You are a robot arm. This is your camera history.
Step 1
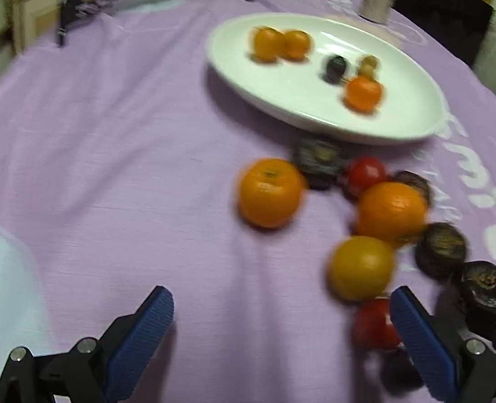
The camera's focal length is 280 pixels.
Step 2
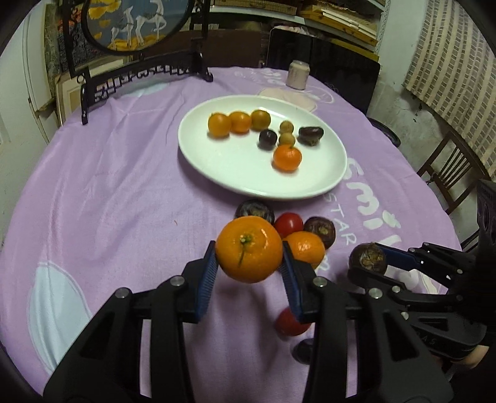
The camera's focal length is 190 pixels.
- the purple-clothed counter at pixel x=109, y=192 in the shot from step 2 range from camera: 201 millimeters
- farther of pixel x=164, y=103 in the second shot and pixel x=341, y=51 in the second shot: Pixel x=341, y=51 in the second shot
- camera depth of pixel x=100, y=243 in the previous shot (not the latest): 152 millimeters
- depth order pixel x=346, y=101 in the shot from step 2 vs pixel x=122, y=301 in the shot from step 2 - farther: Pixel x=346, y=101 in the shot from step 2
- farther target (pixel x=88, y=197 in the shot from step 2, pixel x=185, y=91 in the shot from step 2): Pixel x=185, y=91 in the shot from step 2
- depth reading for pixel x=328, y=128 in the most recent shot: 307 millimeters
